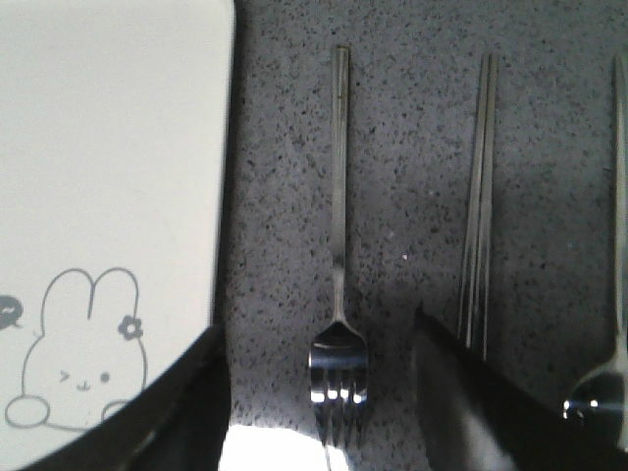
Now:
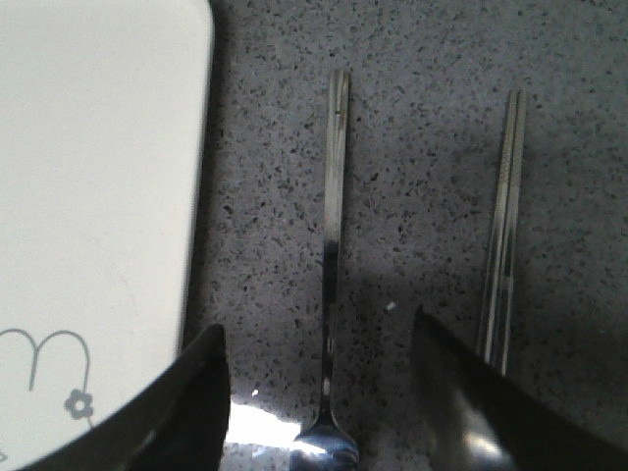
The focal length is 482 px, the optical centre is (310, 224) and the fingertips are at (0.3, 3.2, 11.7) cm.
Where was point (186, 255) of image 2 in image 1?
[218, 202]
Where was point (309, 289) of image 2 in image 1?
[321, 225]
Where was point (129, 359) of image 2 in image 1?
[171, 289]
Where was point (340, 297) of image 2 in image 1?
[347, 230]
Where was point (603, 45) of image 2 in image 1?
[559, 14]
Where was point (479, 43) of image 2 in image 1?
[455, 17]
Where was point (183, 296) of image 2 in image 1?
[217, 234]
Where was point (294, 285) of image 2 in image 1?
[309, 221]
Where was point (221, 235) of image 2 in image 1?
[246, 184]
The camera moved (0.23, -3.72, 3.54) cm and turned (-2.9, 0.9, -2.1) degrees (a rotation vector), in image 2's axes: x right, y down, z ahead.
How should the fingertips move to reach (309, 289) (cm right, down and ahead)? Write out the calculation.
In image 1: (321, 225)
Lens distortion: small
Corrected for the turn = (321, 225) rotated by (2.9, -0.9, 2.1) degrees = (314, 201)
Shift in y = 201 - 289 = -88 px
Pixels from centre = 201 - 224 = -23 px
Depth = (focal length · move down - pixels from centre · move ahead) / shift = (482 · (-3.72) - (-23) · 3.54) / (-88) = (-1793.04 - (-81.42)) / (-88) = -1711.62 / (-88) = 19.5 cm
Right of the camera = (x - centre x) · depth / focal length = (309 - 310) · 19.5 / 482 = 0.0 cm
Down from the camera = (y - centre y) · depth / focal length = (289 - 224) · 19.5 / 482 = 2.6 cm
From the fingertips = (right, down, depth) - fingertips = (0.0, 2.6, 19.5) - (0.3, 3.2, 11.7) = (-0.3, -0.6, 7.8) cm
Between the fingers? no
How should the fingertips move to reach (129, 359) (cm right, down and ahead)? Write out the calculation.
In image 1: (171, 289)
Lens distortion: small
Corrected for the turn = (171, 289) rotated by (2.9, -0.9, 2.1) degrees = (162, 259)
Shift in y = 259 - 359 = -100 px
Pixels from centre = 259 - 224 = 35 px
Depth = (focal length · move down - pixels from centre · move ahead) / shift = (482 · (-3.72) - 35 · 3.54) / (-100) = (-1793.04 - 123.9) / (-100) = -1916.94 / (-100) = 19.2 cm
Right of the camera = (x - centre x) · depth / focal length = (129 - 310) · 19.2 / 482 = -7.2 cm
Down from the camera = (y - centre y) · depth / focal length = (359 - 224) · 19.2 / 482 = 5.4 cm
From the fingertips = (right, down, depth) - fingertips = (-7.2, 5.4, 19.2) - (0.3, 3.2, 11.7) = (-7.5, 2.2, 7.5) cm
Between the fingers? no
